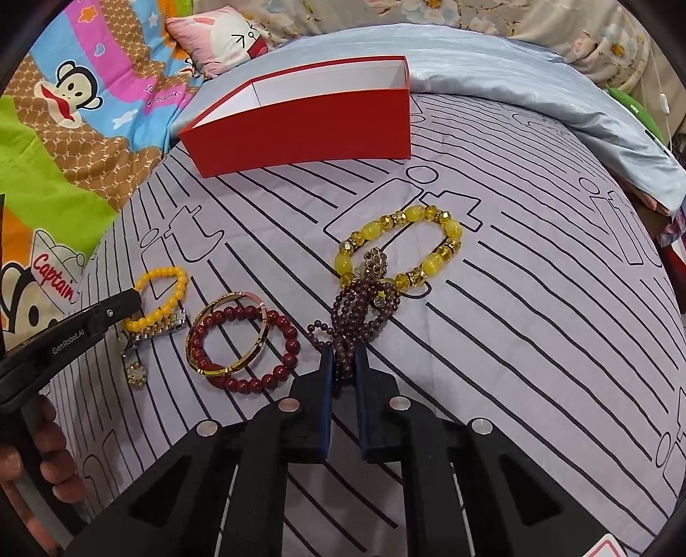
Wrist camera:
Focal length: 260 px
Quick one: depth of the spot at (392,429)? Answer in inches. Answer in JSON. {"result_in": 2.7}
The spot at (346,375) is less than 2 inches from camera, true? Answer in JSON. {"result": false}
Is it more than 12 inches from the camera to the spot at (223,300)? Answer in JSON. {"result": false}
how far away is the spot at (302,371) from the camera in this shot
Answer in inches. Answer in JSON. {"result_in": 5.1}
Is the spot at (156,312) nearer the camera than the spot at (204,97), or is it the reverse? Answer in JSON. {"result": "spot at (156,312)"}
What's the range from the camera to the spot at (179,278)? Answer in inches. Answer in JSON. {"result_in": 6.8}
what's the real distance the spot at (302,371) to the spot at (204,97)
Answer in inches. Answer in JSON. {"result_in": 24.1}
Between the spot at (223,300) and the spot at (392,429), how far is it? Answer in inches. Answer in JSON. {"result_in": 5.3}
